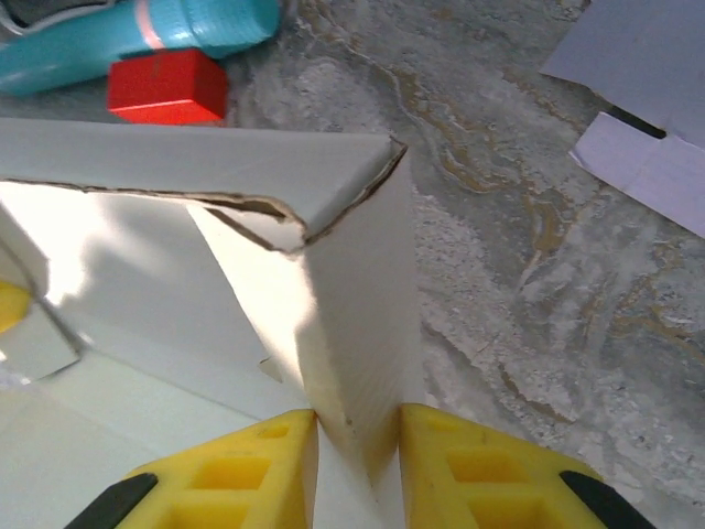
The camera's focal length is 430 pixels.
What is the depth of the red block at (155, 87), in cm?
24.6
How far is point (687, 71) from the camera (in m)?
0.18
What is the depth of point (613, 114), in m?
0.20
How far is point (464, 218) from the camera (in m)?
0.21
